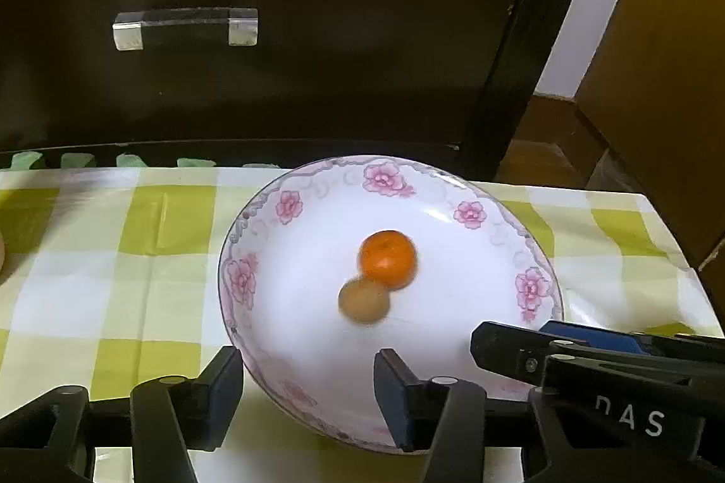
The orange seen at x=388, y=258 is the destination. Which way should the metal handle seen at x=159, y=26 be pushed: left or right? Right.
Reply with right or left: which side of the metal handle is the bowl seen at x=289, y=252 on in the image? Right.
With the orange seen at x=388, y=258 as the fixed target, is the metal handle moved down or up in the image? Down.
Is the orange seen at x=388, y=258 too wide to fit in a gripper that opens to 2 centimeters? Yep.
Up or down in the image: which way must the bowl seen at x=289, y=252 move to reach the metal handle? Up.
